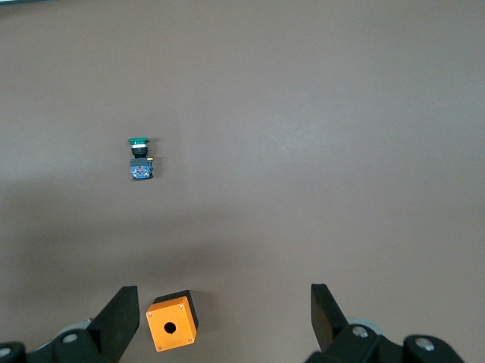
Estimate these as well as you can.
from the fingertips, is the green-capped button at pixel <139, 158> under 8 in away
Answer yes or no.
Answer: no
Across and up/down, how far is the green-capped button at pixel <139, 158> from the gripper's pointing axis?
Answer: 7.3 in to the left, 2.4 in up
